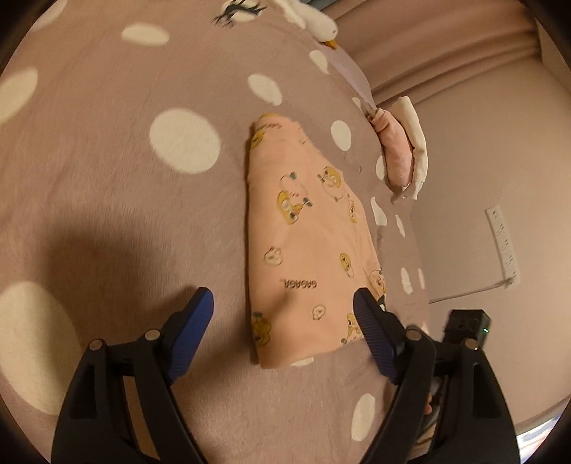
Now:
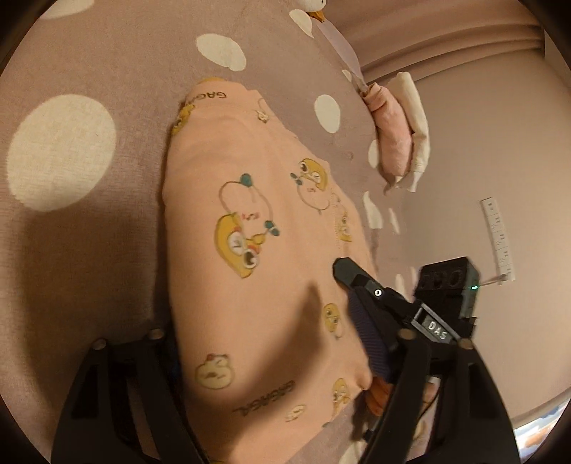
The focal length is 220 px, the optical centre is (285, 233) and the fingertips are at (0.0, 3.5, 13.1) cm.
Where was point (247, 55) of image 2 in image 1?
[282, 92]
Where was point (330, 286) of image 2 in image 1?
[344, 245]
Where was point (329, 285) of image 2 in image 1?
[343, 244]
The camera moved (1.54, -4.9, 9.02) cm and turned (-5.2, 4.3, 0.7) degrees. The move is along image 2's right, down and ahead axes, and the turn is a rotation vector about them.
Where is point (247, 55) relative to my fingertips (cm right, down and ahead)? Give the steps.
Match in image 1: (282, 92)
Lens distortion: too large to triangulate
Depth ≈ 19.4 cm
Right of the camera ≈ -4.6 cm
Down from the camera ≈ -21.1 cm
From the fingertips = (right, down, depth) - fingertips = (-4.6, -21.1, 19.4) - (0.0, 3.5, 13.1) = (-4.6, -24.6, 6.3) cm
Between the fingers? no
